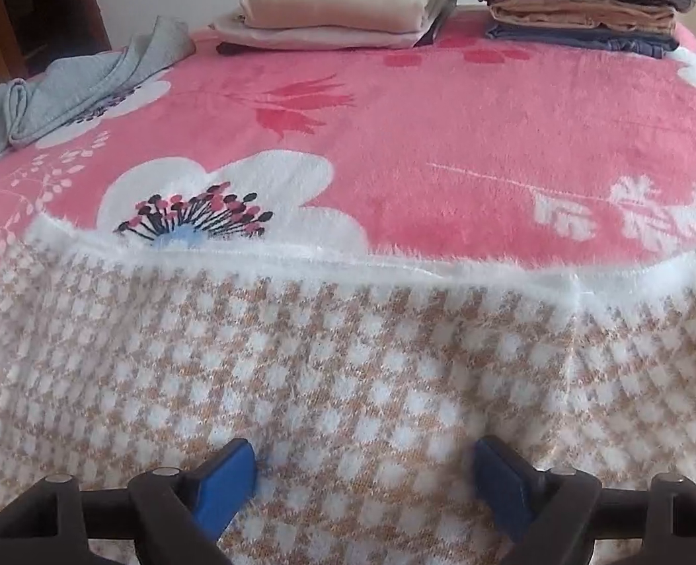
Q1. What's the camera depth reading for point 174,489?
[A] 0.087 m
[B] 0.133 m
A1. A

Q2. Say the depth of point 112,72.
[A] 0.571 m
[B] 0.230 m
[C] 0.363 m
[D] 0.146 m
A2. A

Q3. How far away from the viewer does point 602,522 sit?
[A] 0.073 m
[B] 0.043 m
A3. A

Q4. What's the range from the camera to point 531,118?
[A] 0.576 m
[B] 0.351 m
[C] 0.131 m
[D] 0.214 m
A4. B

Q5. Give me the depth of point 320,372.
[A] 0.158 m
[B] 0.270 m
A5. A

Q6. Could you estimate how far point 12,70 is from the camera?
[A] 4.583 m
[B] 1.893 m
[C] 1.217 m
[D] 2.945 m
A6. B

